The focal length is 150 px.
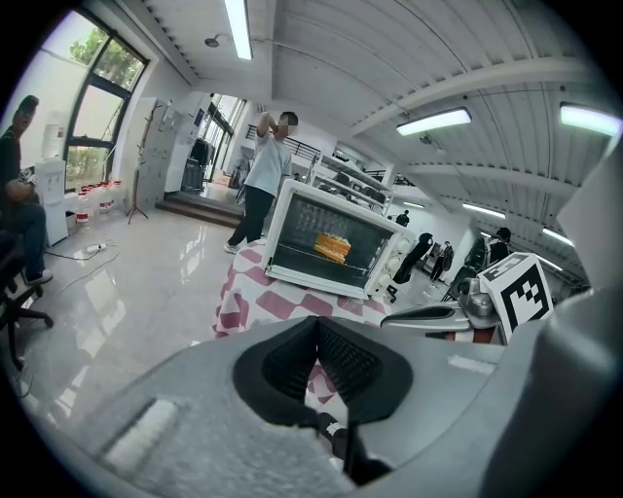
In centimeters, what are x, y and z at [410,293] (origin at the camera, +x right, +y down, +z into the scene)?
(200.2, 101.0, 268.6)

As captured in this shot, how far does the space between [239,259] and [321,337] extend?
411 millimetres

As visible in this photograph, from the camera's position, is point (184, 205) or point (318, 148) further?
point (318, 148)

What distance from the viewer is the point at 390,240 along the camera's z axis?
0.421 metres

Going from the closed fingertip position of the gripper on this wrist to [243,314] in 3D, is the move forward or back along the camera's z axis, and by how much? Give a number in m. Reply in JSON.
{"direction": "forward", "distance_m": 0.193}

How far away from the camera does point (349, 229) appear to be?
473 mm

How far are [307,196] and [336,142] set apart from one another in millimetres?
5384

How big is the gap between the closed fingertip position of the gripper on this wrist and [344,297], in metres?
0.370

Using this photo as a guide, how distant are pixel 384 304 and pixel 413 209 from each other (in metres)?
6.409

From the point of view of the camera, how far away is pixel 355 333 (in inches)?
3.01

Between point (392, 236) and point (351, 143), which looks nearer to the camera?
point (392, 236)

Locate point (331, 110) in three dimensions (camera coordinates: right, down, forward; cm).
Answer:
(35.6, -283.5, 244.0)

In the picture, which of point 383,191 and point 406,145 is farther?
point 383,191

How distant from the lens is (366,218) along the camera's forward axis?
38.3 cm

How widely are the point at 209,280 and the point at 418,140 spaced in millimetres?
4052

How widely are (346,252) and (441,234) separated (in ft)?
19.214

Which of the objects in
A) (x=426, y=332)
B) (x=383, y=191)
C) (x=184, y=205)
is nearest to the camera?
(x=426, y=332)

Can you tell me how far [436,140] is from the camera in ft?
5.929

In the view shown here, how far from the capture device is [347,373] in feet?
0.223

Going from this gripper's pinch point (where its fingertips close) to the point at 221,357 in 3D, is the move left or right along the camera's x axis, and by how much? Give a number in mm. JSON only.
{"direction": "left", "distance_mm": 49}

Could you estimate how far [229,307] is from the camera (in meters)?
0.351

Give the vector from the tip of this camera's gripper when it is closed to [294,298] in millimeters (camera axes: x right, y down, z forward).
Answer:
(-59, 84, 255)

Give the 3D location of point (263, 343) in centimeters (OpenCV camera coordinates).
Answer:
(-2.6, 5.1, 6.5)

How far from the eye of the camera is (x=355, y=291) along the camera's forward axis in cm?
45.8

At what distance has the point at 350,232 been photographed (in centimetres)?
47.6

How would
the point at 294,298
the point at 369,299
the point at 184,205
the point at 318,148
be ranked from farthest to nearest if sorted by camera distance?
the point at 318,148
the point at 184,205
the point at 369,299
the point at 294,298

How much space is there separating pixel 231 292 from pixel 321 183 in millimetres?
2998
